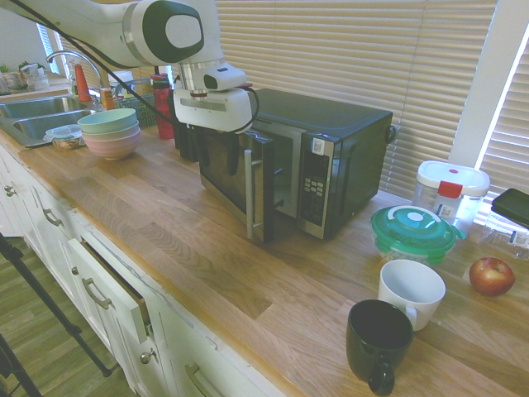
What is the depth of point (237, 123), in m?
0.59
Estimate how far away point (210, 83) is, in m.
0.57
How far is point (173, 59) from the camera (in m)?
0.51
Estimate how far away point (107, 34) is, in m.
0.52
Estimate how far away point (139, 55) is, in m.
0.51
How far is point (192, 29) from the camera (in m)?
0.51
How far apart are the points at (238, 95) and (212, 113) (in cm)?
7.5
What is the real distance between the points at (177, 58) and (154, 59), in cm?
3.5
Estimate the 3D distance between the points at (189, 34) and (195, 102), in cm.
15.9
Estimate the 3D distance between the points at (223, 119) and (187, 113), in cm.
11.3
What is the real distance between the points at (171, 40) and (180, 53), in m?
0.02
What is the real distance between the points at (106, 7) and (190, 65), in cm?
15.0
